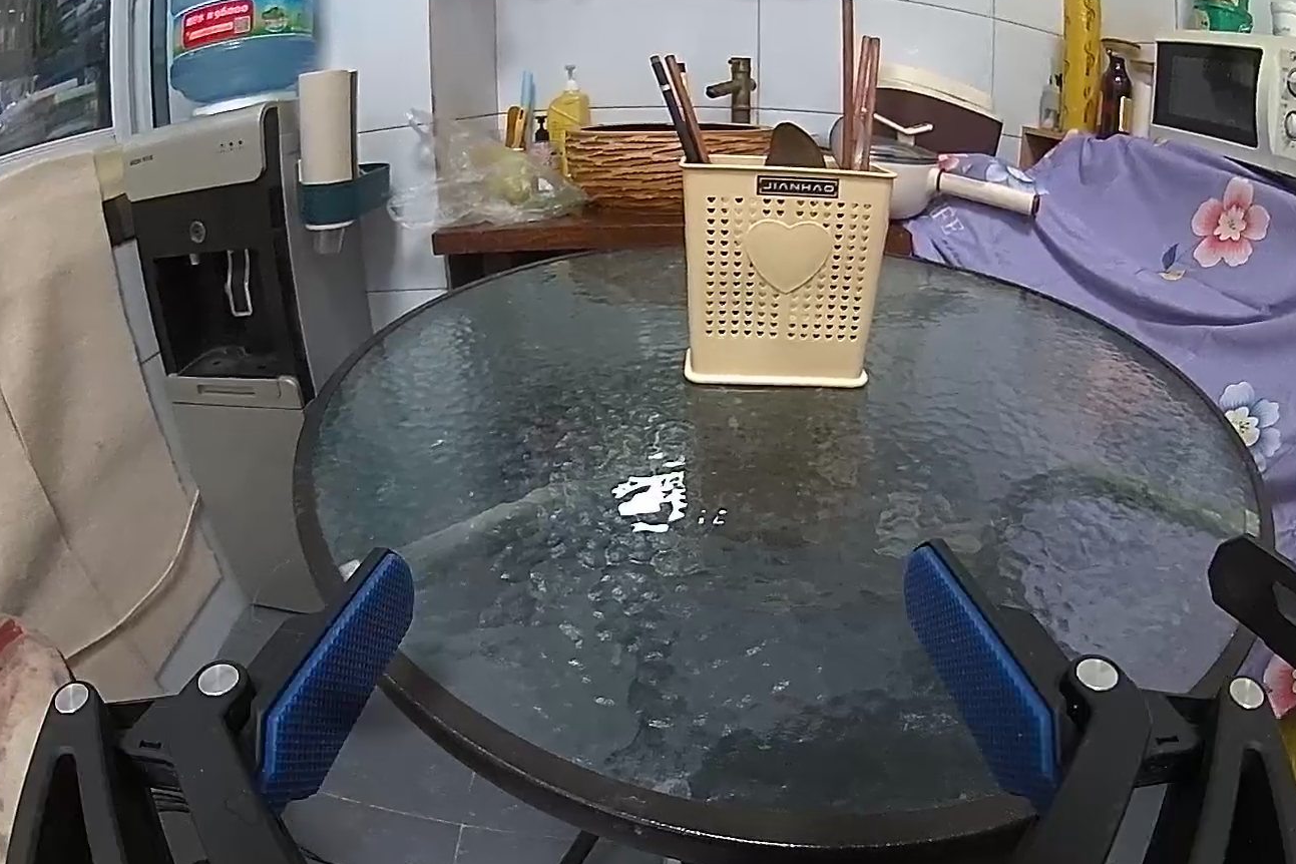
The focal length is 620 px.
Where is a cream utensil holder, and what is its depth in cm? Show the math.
Location: (778, 275)
Edge pixels: (686, 268), (878, 273)
Span in pixels = sqrt((878 - 686)^2 + (273 - 268)^2) = 192 px
True span ≈ 13.1 cm
Depth = focal length * true span / span in pixels = 620 * 13.1 / 192 = 42.3 cm
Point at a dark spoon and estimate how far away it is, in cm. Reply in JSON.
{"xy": [798, 146], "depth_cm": 39.8}
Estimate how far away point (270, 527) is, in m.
0.929
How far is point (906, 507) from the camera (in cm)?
31.0
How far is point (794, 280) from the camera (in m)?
0.400
